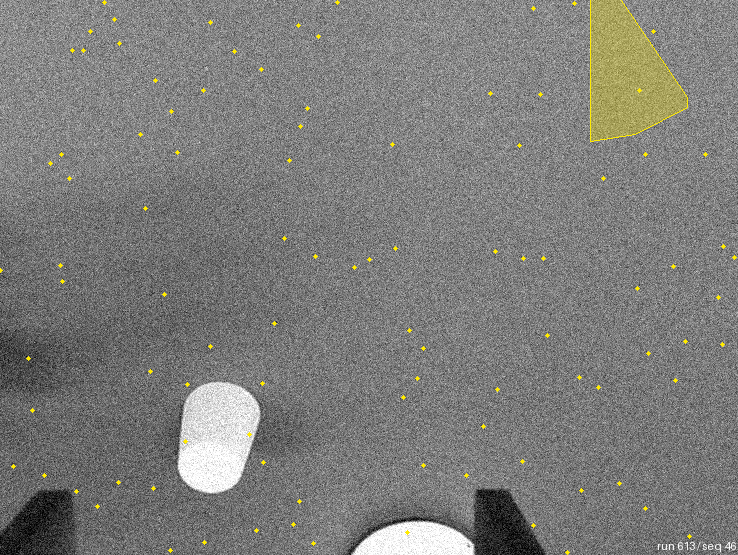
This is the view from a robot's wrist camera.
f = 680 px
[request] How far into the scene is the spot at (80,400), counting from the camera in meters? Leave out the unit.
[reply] 0.649
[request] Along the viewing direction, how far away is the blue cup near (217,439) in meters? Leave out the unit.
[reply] 0.587
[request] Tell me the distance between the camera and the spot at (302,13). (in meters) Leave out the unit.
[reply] 0.512
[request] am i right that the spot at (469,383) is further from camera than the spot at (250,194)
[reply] Yes.
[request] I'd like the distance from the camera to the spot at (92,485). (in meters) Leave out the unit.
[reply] 0.696
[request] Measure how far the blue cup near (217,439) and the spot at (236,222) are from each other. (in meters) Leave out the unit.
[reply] 0.190
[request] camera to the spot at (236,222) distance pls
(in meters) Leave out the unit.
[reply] 0.582
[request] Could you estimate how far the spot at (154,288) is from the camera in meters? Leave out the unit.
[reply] 0.602
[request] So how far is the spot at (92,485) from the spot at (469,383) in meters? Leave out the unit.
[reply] 0.406
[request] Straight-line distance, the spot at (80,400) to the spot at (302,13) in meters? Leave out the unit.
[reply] 0.421
